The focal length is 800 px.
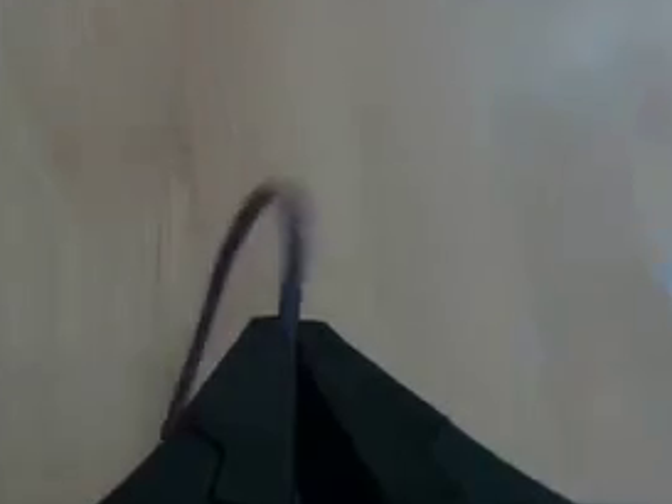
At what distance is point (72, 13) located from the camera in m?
0.184

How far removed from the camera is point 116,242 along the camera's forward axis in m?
0.172

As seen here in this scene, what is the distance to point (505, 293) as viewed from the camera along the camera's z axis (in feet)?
0.689

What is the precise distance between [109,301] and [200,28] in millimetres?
75

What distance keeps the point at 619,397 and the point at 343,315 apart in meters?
0.075

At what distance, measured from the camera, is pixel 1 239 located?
161mm

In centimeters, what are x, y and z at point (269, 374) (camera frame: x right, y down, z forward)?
(-0.7, 1.3, 8.5)

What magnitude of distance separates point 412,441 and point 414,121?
0.153 meters

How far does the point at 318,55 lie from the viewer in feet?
0.686

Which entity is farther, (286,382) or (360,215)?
(360,215)

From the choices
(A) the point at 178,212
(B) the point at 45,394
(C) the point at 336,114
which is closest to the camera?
(B) the point at 45,394

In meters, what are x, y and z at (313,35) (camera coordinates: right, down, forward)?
(-0.006, -0.057, 0.210)

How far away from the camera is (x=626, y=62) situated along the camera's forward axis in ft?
0.837

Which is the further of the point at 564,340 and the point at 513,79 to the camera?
the point at 513,79

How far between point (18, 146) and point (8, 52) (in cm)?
2.4

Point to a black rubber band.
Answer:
(249, 274)

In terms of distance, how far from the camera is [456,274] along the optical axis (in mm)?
206

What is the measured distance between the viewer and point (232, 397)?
7.9cm
